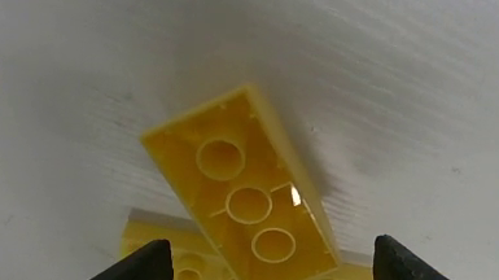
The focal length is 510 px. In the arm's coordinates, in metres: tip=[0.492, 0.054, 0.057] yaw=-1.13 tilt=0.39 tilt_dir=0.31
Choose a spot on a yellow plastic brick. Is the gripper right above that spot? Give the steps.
Yellow plastic brick: pixel (226, 156)
Going straight down, the gripper lands at: (272, 247)
Gap right in the picture ≈ -0.012 m
Gap up in the picture ≈ 0.029 m
Picture right, in the arm's axes = (cos(yaw), sin(yaw)) = (cos(-1.13), sin(-1.13)) = (0.427, -0.904)
Picture up, in the arm's axes = (-sin(yaw), cos(yaw)) = (0.904, 0.427)
Move = gap right × picture right + gap up × picture up = -0.012 × (0.427, -0.904) + 0.029 × (0.904, 0.427) = (0.021, 0.023) m
New position = tip + move = (0.492, 0.054) + (0.021, 0.023) = (0.513, 0.077) m
Length of the move = √(0.021² + 0.023²) = 0.031 m
Lined up (within 0.02 m)? 0.031 ≥ 0.02, so no
